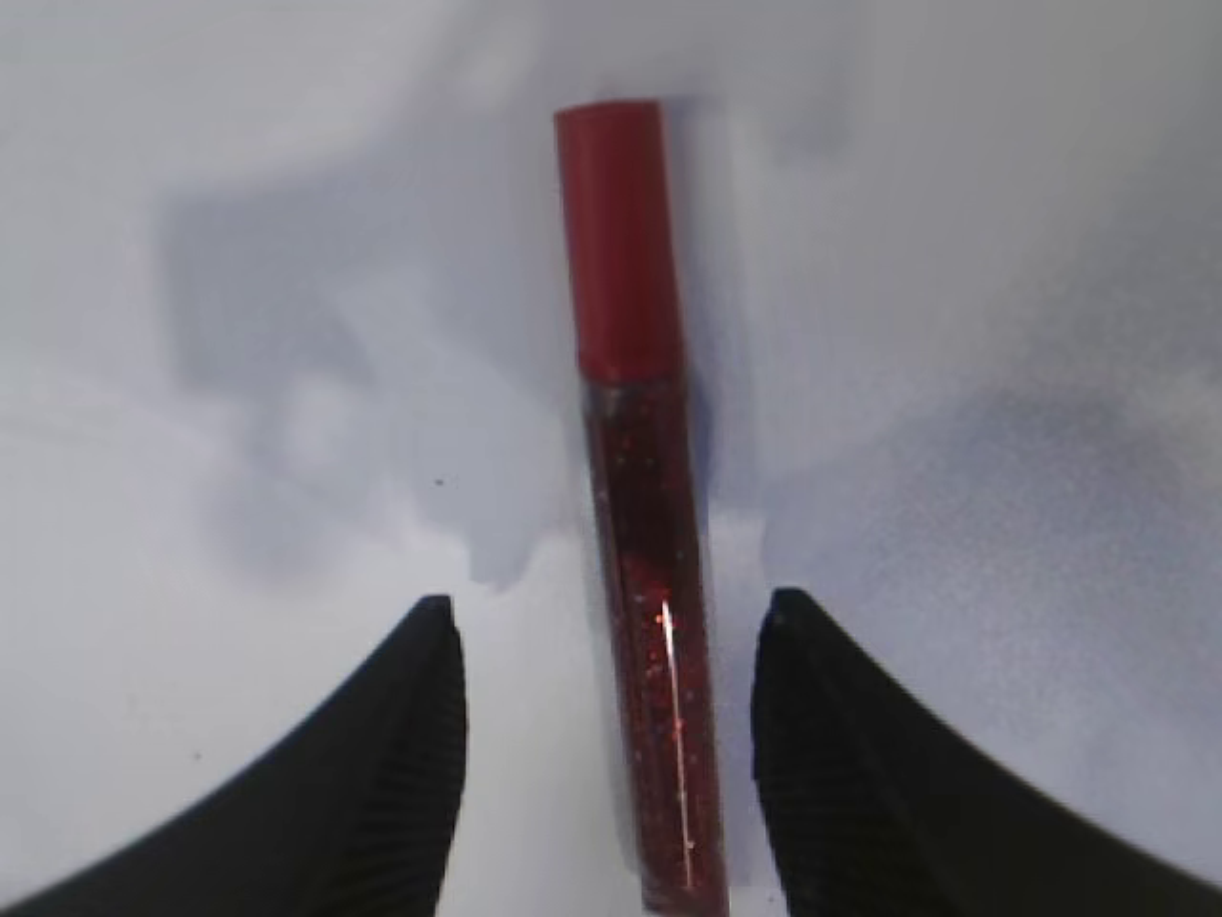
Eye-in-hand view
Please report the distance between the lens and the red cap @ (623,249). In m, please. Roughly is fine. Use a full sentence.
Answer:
The distance between the lens and the red cap @ (623,249) is 0.11 m.
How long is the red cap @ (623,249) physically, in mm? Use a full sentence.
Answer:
End to end, the red cap @ (623,249) spans about 32 mm.
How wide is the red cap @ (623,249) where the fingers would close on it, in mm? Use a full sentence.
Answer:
The red cap @ (623,249) has a width of 12 mm.
